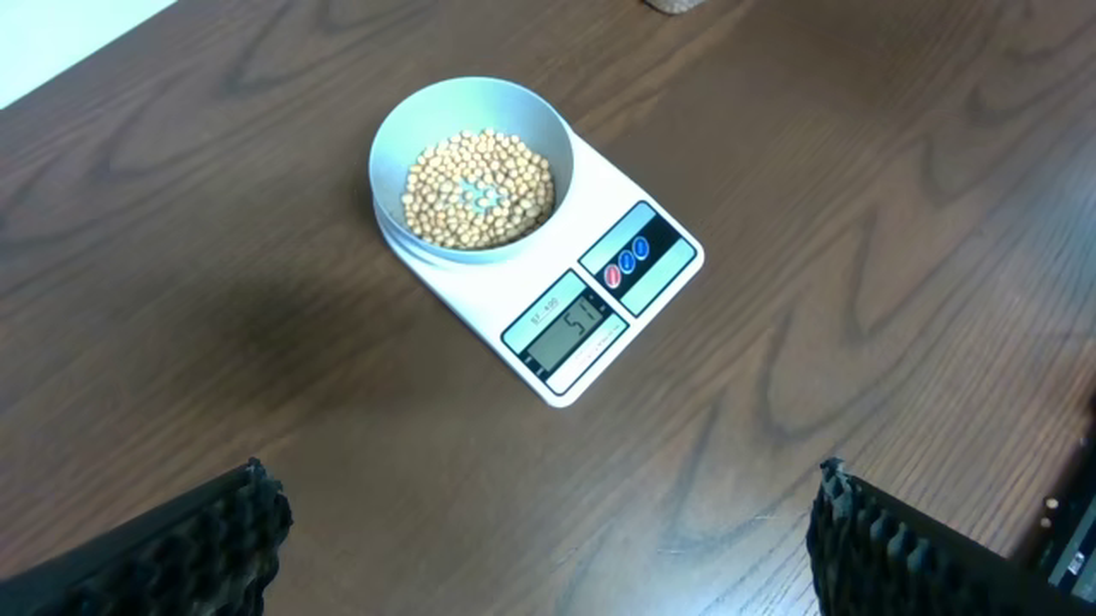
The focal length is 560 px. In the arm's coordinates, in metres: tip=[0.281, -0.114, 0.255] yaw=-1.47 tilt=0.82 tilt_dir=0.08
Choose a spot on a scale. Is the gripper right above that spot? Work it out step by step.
Scale: at (560, 293)
Spot straight below the gripper: (539, 514)
Offset right in the image ≈ 0.012 m
Offset up in the image ≈ 0.137 m
Image right, in the arm's axes = (cos(yaw), sin(yaw)) = (cos(-1.47), sin(-1.47)) = (0.101, -0.995)
Image up, in the arm's axes = (-sin(yaw), cos(yaw)) = (0.995, 0.101)
Move = offset right * image right + offset up * image up = 0.012 * (0.101, -0.995) + 0.137 * (0.995, 0.101) = (0.138, 0.002) m
New position = tip + move = (0.281, -0.114) + (0.138, 0.002) = (0.419, -0.112) m
Distance to move = sqrt(0.138^2 + 0.002^2) = 0.138 m
Lined up (within 0.02 m)? 0.138 >= 0.02, so no
